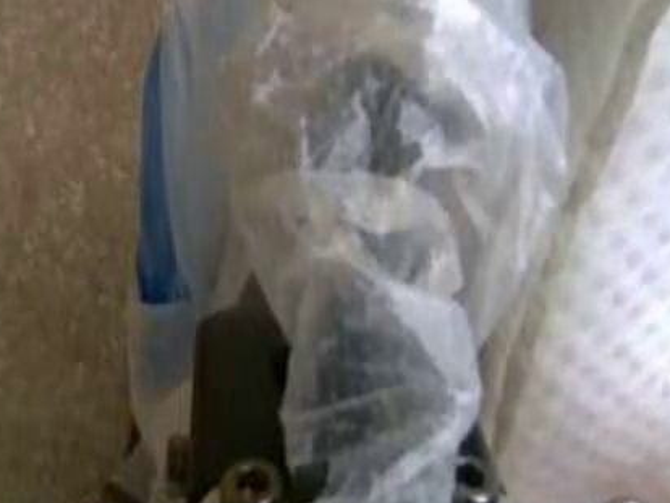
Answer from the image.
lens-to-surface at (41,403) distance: 13.6 inches
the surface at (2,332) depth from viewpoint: 13.6 inches
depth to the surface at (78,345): 14.0 inches
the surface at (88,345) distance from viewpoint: 14.1 inches
